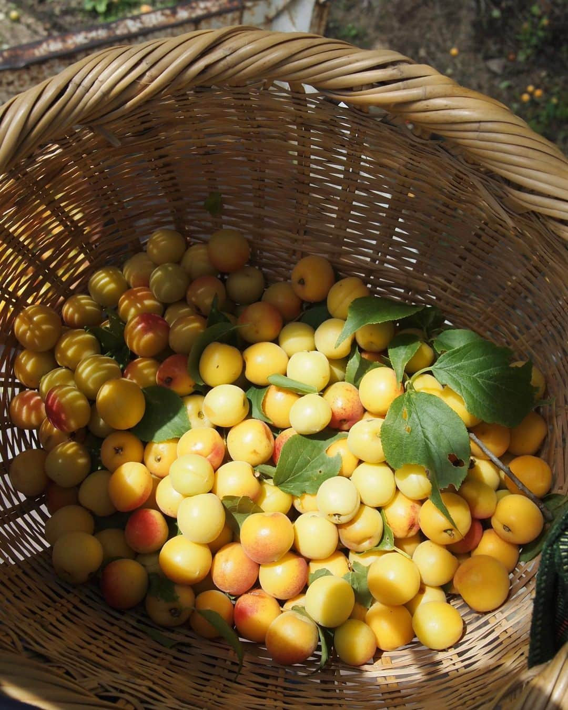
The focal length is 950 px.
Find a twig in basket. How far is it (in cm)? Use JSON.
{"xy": [512, 477], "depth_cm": 52.1}
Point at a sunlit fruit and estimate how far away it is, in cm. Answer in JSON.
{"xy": [482, 582], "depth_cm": 50.3}
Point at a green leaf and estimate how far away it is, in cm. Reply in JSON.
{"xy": [427, 441], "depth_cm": 50.8}
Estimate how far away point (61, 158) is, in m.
0.555
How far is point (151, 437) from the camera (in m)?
0.564
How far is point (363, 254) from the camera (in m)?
0.598
